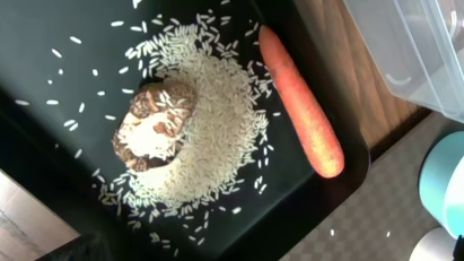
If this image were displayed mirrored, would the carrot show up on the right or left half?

left

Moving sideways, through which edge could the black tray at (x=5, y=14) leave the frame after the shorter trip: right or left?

left

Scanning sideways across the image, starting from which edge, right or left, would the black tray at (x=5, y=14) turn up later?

right

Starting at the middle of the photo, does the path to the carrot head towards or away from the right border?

towards

